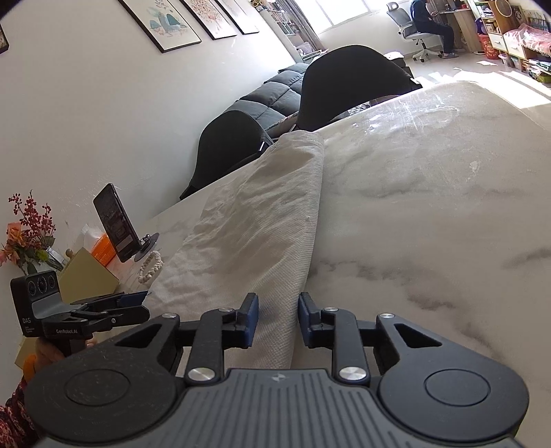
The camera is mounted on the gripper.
straight-line distance the surface at (245,79) to the surface at (236,254) (cm) = 231
the surface at (481,293) z distance from camera (cm) = 10
the surface at (355,77)/the surface at (267,336) farther from lens = surface at (355,77)
the surface at (245,79) depth (from camera) (cm) = 200
the surface at (236,254) depth (from camera) (cm) = 23
depth of the surface at (239,225) (cm) = 28
